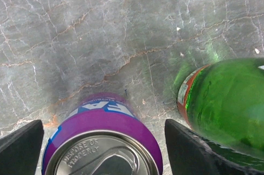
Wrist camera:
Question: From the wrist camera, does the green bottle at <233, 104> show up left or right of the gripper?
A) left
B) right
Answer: B

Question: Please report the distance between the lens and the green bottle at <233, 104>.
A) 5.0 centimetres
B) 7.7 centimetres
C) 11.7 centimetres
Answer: C

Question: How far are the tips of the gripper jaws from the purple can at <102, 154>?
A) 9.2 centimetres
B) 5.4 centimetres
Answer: B

